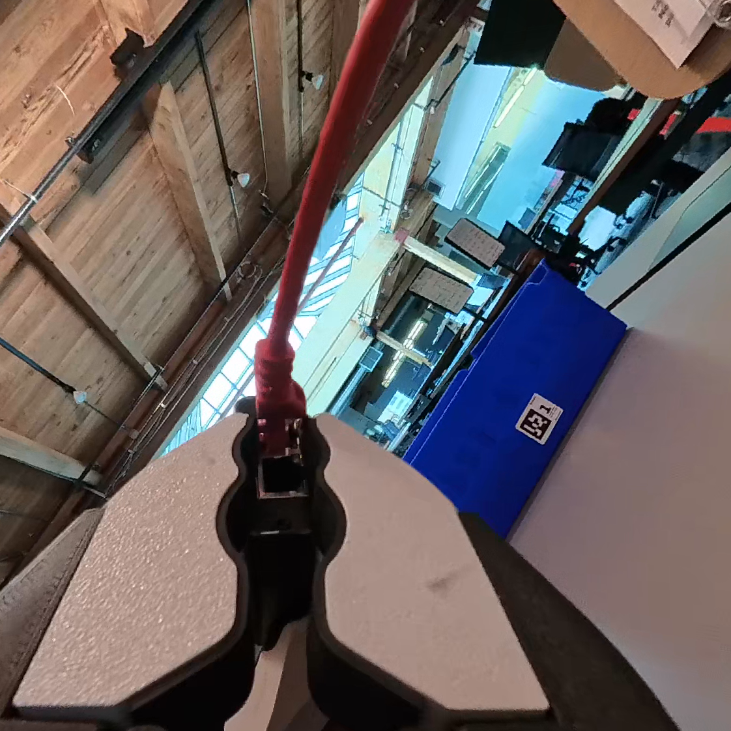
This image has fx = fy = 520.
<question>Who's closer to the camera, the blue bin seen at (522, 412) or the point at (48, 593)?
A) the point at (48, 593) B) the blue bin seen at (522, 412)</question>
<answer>A)</answer>
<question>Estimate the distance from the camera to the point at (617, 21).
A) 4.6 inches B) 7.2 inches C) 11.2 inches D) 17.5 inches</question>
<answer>D)</answer>
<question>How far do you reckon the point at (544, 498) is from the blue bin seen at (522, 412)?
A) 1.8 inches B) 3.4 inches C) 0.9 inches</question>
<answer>B)</answer>
